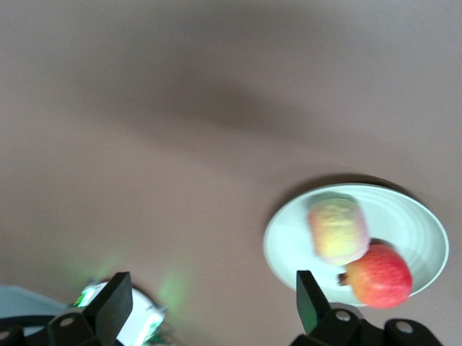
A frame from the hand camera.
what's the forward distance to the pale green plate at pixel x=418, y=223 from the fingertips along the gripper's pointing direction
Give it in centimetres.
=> 18.0 cm in the pointing direction.
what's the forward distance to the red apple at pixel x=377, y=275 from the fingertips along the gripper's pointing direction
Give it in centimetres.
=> About 16.1 cm, forward only.
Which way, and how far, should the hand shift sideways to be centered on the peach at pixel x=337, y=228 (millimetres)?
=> It comes to 129 mm right.
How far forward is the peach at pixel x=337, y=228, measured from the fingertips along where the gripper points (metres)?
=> Approx. 0.143 m.
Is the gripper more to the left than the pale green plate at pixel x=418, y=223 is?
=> yes
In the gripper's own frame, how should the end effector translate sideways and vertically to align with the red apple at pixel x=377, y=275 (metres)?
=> Shift 0.188 m right and 0.083 m down.
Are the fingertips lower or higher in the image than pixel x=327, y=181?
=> In the image, the fingertips appear lower than pixel x=327, y=181.
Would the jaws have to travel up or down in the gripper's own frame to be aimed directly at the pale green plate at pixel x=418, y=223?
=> The gripper should go down.
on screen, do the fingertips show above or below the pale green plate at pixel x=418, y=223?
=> In the shot, the fingertips are below the pale green plate at pixel x=418, y=223.
